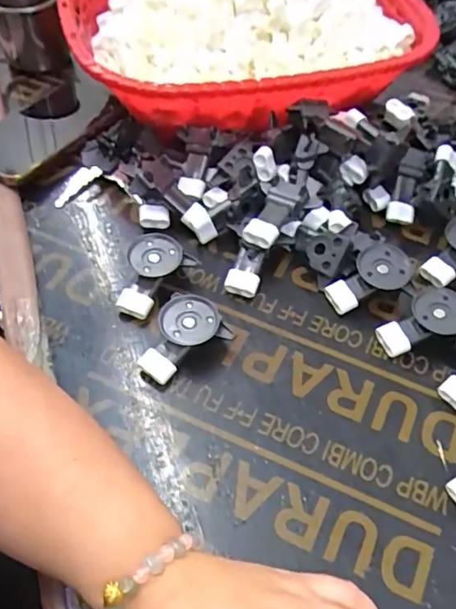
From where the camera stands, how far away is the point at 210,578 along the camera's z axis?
9.86 inches

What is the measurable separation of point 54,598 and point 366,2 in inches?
24.60

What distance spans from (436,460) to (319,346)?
11.9 centimetres

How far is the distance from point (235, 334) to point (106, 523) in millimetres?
186

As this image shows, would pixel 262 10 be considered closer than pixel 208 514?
No

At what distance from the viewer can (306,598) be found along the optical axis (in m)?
0.246

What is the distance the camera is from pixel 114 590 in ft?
0.778

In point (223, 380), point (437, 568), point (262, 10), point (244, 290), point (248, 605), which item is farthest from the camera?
point (262, 10)

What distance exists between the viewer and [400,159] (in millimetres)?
467

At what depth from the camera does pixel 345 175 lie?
1.586 feet

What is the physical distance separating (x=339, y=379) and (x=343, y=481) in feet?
0.258

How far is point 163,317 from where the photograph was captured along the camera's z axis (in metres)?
0.387

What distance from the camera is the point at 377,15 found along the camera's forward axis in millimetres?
584

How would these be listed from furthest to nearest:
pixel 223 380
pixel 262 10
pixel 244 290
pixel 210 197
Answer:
1. pixel 262 10
2. pixel 210 197
3. pixel 244 290
4. pixel 223 380

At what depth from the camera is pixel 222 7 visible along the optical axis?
22.15 inches

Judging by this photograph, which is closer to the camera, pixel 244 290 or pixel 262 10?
pixel 244 290

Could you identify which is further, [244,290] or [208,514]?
[244,290]

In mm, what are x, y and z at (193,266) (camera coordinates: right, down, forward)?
(-28, -31, 441)

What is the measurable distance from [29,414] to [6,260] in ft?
0.577

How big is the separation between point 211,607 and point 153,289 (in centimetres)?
24.7

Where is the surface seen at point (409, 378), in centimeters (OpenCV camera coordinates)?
(13.9, 5.7, 39.1)

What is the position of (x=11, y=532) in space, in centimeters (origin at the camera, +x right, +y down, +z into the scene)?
(-11.2, 11.8, 26.3)

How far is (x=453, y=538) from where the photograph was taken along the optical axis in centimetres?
31.7
